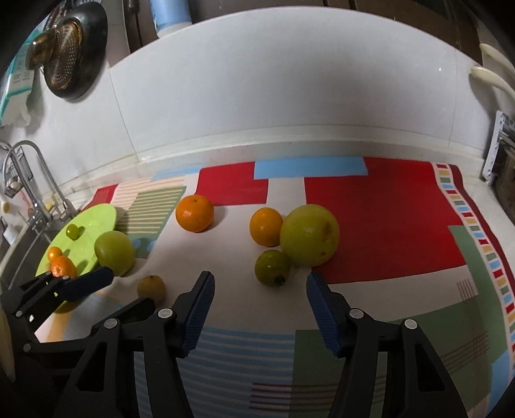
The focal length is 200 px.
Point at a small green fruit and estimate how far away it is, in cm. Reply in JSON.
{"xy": [272, 267], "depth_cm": 14.0}
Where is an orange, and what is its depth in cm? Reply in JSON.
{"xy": [266, 226], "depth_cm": 16.8}
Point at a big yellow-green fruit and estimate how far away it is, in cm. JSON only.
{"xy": [309, 235], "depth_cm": 13.4}
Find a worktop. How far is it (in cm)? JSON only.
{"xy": [244, 150], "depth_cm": 27.9}
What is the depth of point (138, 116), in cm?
25.9
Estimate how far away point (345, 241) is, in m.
0.173
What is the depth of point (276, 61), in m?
0.197
